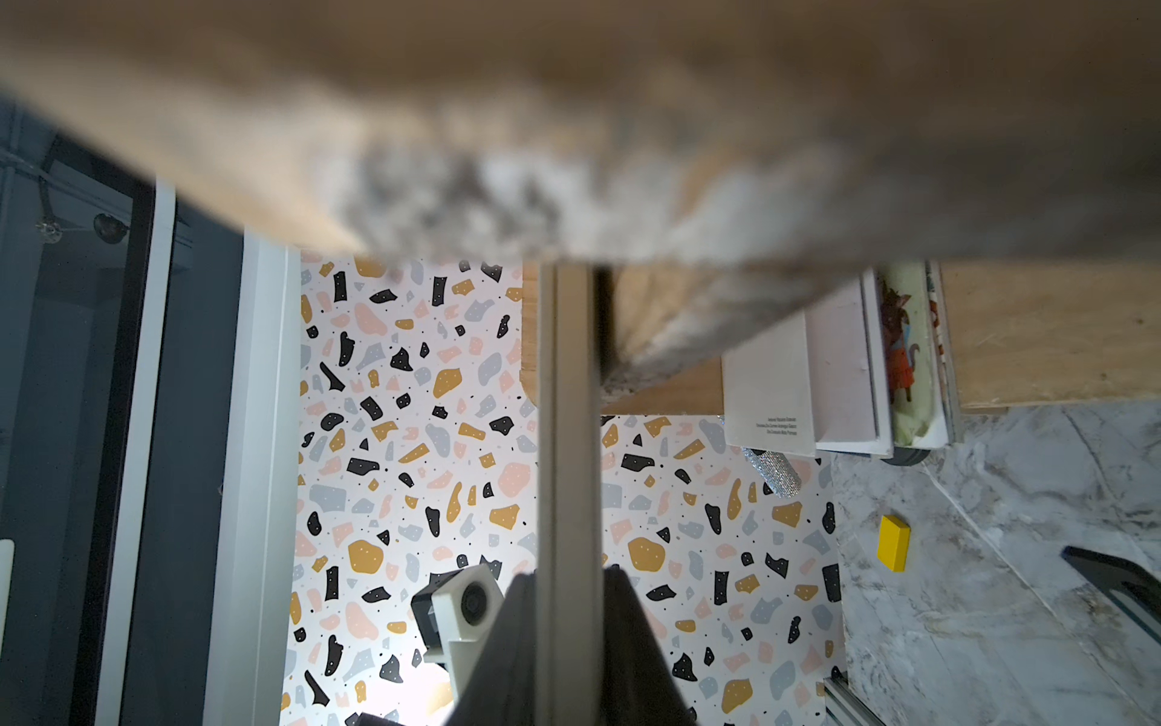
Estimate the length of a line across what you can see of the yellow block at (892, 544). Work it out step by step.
Actual size ~ 6.7 cm
Edges: (890, 570), (896, 517)
Size in pixels = sqrt((896 - 890)**2 + (570 - 517)**2) = 53 px
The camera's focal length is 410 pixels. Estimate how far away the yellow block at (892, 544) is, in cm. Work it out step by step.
Distance = focal length * actual size / size in pixels = 410 * 6.7 / 53 = 51.8 cm
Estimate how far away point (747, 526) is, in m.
0.72
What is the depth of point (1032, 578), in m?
0.38
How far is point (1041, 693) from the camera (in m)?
0.38
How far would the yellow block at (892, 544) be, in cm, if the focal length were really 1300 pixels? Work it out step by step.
Distance = focal length * actual size / size in pixels = 1300 * 6.7 / 53 = 164.3 cm
